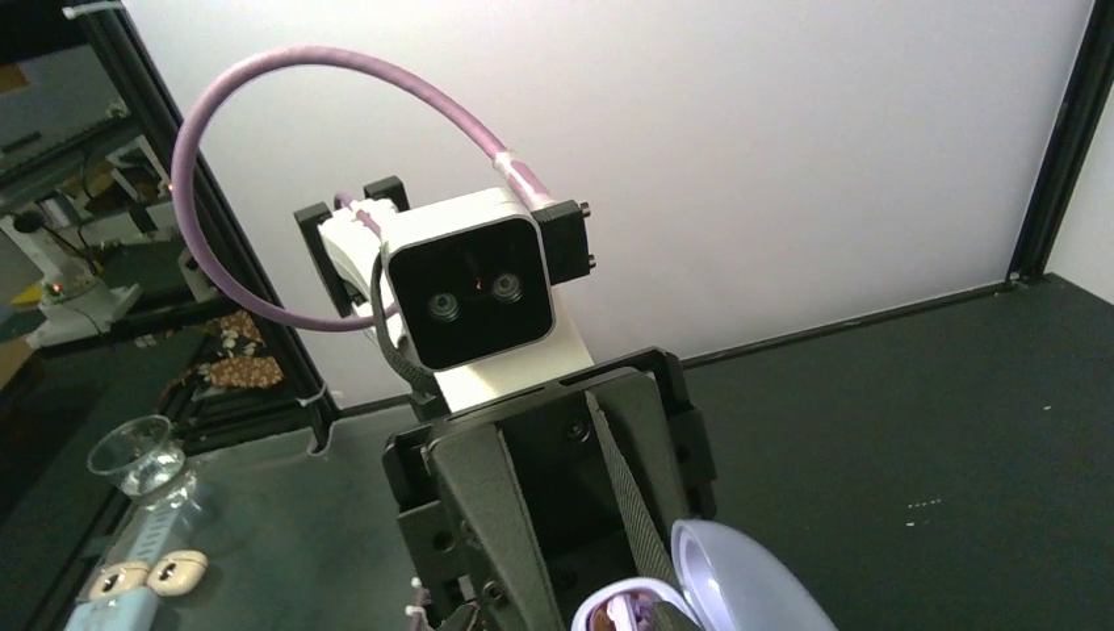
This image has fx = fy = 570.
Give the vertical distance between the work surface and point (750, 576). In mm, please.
395 mm

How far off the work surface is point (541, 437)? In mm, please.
377 mm

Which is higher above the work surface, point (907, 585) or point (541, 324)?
point (541, 324)

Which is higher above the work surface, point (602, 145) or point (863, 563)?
point (602, 145)

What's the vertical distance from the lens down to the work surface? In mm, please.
497 mm

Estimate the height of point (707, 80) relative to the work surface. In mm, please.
336 mm

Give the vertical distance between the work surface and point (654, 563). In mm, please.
375 mm

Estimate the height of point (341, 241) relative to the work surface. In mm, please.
332 mm

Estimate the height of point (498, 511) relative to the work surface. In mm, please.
381 mm

